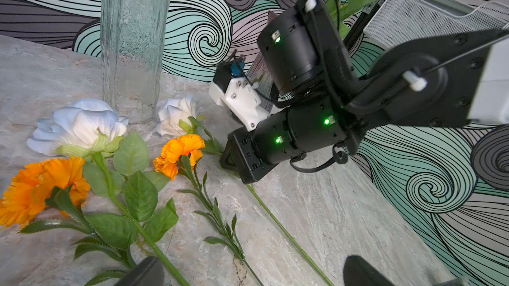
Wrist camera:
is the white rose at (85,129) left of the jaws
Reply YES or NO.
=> YES
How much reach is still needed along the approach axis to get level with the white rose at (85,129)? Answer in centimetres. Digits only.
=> 14
